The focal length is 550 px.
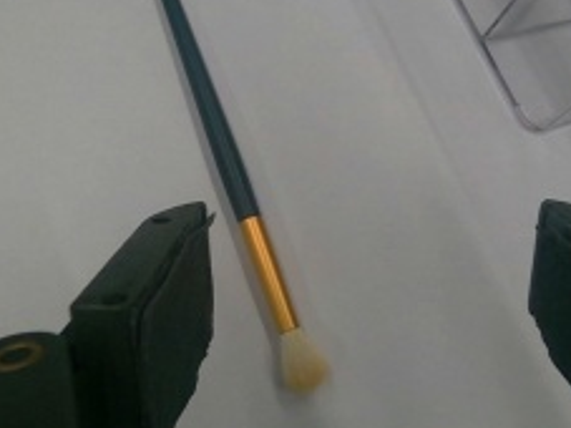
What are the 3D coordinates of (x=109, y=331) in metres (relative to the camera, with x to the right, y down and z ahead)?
(-0.021, 0.014, 0.067)

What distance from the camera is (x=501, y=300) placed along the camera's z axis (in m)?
0.179

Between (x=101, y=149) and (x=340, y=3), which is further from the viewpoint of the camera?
(x=340, y=3)

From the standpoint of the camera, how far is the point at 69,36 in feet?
0.596

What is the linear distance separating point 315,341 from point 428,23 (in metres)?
0.131

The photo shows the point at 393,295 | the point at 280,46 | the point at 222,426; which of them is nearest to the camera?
the point at 222,426

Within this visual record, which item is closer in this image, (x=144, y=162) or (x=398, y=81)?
(x=144, y=162)

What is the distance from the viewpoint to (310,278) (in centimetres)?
17.1

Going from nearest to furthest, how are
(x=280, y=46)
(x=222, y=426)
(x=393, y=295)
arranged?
(x=222, y=426), (x=393, y=295), (x=280, y=46)

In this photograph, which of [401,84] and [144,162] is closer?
[144,162]

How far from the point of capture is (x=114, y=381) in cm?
6.8

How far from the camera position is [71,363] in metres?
0.066

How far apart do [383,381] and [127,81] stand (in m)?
0.124

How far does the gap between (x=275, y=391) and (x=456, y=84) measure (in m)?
0.130

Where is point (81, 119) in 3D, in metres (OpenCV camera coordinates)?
(-0.063, -0.029, 0.174)

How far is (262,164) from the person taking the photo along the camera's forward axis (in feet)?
0.590

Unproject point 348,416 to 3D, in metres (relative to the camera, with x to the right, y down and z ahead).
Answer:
(0.019, 0.059, 0.159)

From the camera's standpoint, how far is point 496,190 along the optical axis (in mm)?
193

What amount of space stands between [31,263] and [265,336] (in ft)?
0.225

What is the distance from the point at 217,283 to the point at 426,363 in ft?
0.227

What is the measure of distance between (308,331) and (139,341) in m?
0.103

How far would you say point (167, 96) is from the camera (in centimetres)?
18.1

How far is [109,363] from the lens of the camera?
68 millimetres
